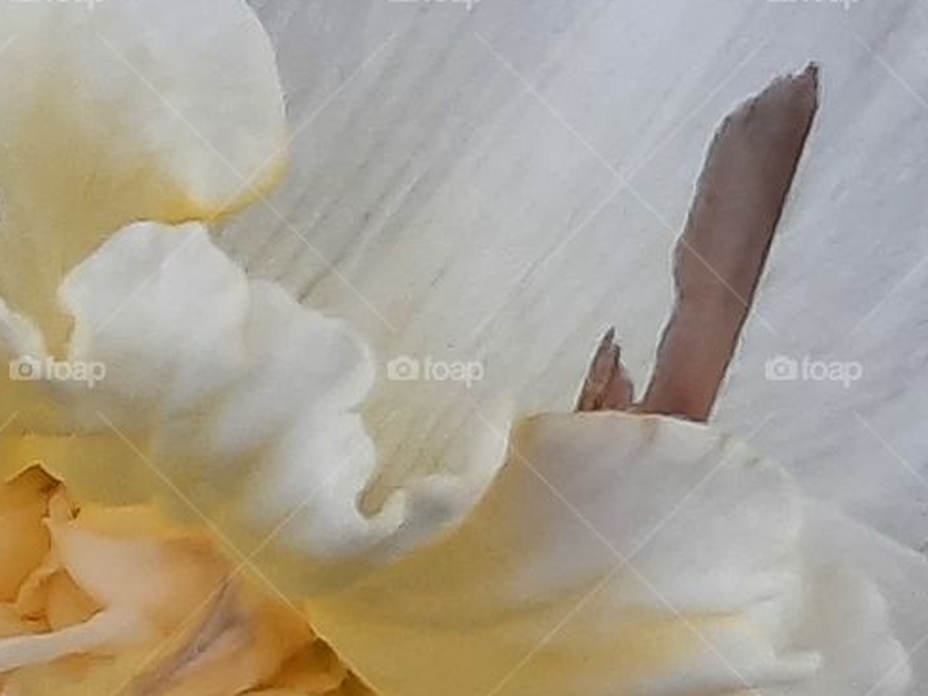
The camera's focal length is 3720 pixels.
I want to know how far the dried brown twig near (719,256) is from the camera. 10.6 centimeters.
